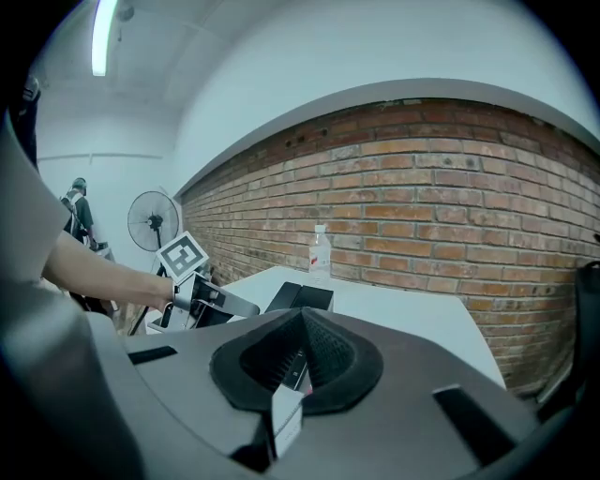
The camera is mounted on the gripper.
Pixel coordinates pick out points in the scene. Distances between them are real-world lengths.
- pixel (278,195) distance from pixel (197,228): 1383 mm.
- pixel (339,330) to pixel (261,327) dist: 47 mm.
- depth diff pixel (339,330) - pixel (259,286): -441 mm.
